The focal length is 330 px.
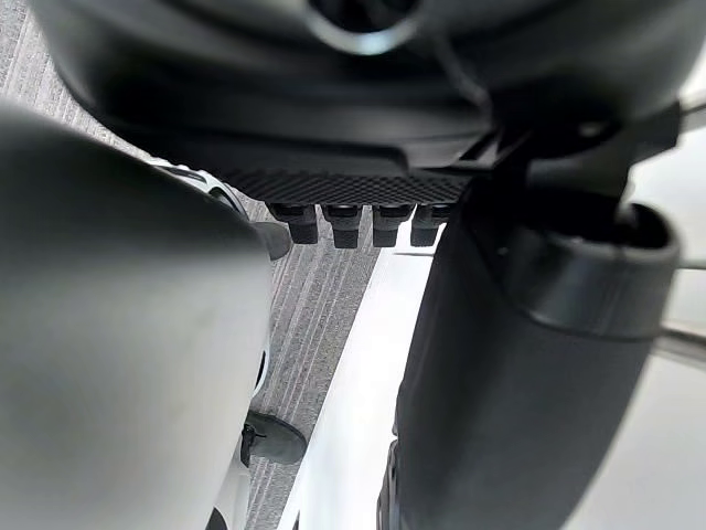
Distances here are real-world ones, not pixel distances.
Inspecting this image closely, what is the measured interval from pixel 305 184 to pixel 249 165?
0.019m

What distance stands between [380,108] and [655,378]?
145 millimetres

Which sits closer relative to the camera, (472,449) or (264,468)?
(472,449)

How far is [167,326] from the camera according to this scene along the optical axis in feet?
0.273

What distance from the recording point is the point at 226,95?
0.155ft

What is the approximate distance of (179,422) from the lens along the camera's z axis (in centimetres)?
9.0

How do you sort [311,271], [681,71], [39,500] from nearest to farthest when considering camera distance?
[681,71]
[39,500]
[311,271]

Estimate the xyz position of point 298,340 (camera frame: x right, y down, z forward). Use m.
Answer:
(-0.129, 0.109, 0.611)

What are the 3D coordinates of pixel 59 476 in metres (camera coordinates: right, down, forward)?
(-0.063, 0.039, 0.065)

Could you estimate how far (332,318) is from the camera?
61.5cm

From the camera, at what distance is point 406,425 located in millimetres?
70

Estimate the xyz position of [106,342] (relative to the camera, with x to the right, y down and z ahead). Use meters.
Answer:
(-0.055, 0.013, 0.069)

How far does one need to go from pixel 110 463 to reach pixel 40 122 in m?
0.077

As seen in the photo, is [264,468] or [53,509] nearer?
[53,509]

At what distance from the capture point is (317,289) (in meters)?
0.606

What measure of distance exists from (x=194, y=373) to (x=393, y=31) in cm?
9.3

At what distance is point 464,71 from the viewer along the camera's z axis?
1.66 inches

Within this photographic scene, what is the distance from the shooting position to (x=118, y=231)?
0.071 m

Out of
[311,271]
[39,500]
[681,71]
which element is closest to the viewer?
[681,71]

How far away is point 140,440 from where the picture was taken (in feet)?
0.270

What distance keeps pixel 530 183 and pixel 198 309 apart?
0.087 m

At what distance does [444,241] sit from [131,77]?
0.055 meters

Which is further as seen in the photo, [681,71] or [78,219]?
[78,219]
